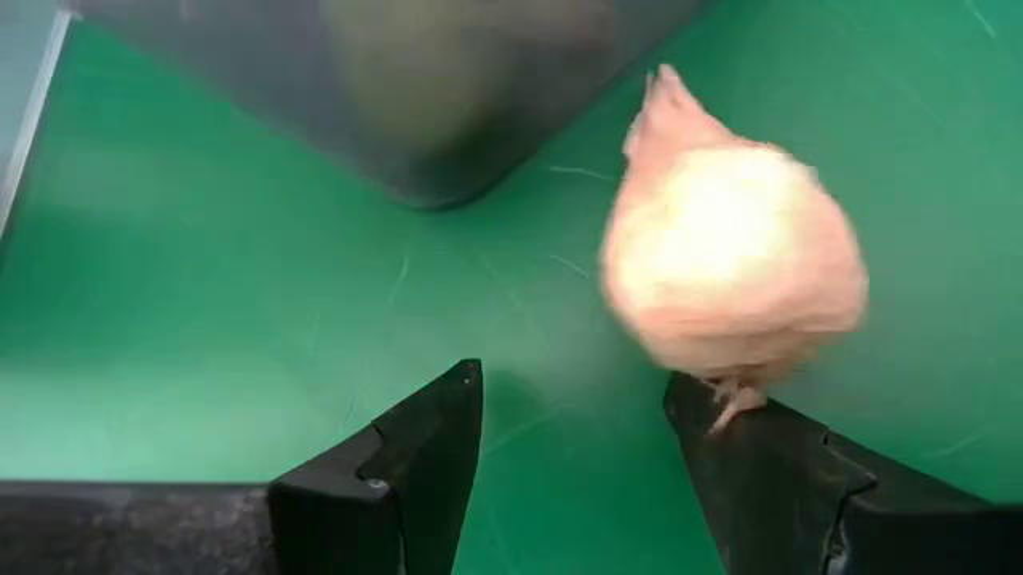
The true width of the white garlic bulb near (734,280) is 3.8 centimetres.
